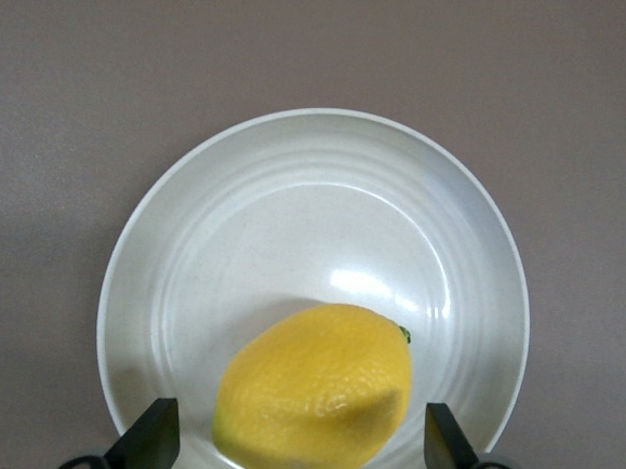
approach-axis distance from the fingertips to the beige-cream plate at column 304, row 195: 0.047 meters.
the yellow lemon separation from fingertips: 0.026 meters.
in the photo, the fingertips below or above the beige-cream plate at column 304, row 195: Below.
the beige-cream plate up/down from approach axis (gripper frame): Up by 0.092 meters.
